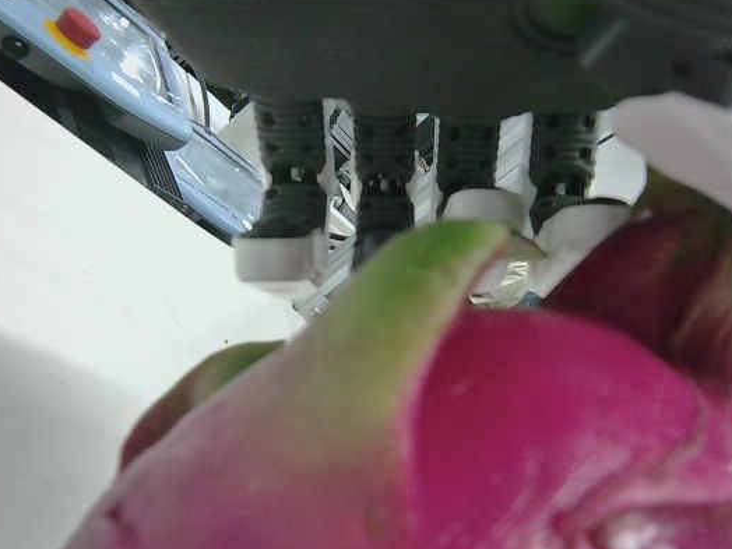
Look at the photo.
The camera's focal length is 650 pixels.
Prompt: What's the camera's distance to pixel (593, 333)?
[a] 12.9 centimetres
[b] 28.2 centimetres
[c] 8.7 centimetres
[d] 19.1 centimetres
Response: [c]

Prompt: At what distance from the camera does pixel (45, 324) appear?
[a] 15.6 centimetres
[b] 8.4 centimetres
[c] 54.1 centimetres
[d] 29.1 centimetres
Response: [d]

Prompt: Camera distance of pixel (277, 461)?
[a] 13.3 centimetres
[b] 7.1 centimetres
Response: [b]

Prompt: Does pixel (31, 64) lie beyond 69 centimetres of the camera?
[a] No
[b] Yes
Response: [a]

